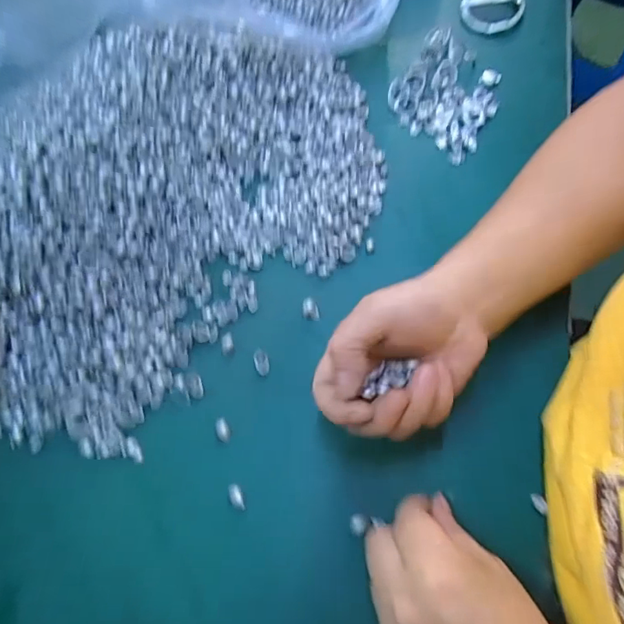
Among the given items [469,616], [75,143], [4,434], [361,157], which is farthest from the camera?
[361,157]

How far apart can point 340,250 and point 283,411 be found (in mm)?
132

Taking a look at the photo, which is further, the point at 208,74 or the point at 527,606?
the point at 208,74

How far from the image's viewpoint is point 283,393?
0.34 metres

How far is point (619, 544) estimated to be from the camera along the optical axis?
20.4cm

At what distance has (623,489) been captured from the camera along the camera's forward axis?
0.707 feet

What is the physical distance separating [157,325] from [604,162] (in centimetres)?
31.7

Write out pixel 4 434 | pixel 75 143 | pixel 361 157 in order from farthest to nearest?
pixel 361 157
pixel 75 143
pixel 4 434

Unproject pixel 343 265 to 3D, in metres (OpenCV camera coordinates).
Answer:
(0.025, -0.037, 0.379)

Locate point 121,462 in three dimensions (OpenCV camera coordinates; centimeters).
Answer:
(-12.8, 10.2, 32.8)

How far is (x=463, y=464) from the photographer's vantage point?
317 millimetres

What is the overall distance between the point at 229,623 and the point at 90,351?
0.661ft

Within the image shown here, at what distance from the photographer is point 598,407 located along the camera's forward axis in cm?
24.3

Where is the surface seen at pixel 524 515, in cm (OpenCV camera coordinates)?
(12.9, 12.3, 29.5)

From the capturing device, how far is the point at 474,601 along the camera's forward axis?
0.22m

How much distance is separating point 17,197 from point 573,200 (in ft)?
1.23

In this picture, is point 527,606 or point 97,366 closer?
point 527,606

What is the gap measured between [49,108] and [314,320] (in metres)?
0.27

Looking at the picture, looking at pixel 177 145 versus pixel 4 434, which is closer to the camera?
pixel 4 434

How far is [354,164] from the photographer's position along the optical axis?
415mm

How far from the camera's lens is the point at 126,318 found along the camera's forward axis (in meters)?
0.36

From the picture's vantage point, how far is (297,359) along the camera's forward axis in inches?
13.60

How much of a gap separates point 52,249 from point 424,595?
0.32m
